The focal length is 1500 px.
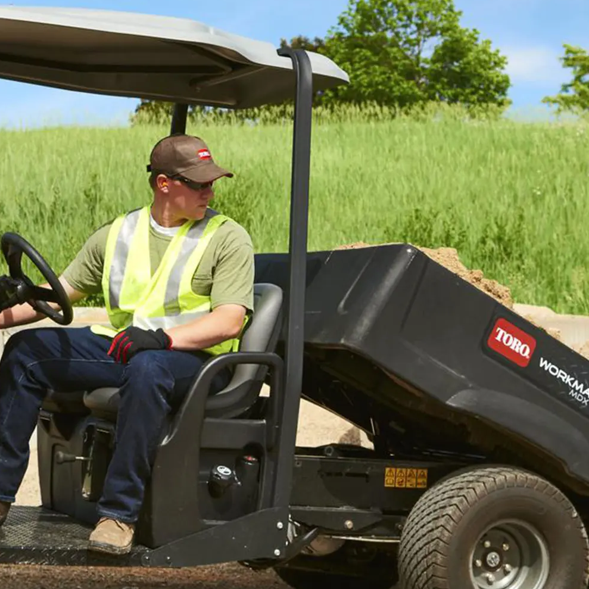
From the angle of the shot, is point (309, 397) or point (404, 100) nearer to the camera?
point (309, 397)

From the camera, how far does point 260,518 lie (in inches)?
214

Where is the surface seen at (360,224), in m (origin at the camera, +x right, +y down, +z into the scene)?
(0.70, -0.75, 16.18)

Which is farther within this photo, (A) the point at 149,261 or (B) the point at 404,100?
(B) the point at 404,100

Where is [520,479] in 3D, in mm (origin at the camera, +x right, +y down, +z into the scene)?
(860, 704, 5842)

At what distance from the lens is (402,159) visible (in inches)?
792

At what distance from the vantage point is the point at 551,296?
14.0m

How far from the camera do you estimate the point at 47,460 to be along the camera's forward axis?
585 cm

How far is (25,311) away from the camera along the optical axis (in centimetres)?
578

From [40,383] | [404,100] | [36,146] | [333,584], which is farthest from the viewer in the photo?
[404,100]

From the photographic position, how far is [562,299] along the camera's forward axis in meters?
13.9

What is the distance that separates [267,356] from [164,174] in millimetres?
784

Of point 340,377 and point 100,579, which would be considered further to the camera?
point 100,579

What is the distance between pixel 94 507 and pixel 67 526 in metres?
0.12

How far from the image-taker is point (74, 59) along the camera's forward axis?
19.6ft

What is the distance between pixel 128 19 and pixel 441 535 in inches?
87.9

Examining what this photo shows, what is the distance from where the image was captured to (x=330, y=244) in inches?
619

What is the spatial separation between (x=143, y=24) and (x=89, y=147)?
1679cm

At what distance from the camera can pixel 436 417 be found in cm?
602

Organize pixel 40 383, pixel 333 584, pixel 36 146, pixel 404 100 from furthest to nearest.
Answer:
pixel 404 100
pixel 36 146
pixel 333 584
pixel 40 383

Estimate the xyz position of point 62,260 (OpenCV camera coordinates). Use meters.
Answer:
(-2.46, -0.36, 15.84)

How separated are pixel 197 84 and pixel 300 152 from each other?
923 mm

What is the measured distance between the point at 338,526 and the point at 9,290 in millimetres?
1594
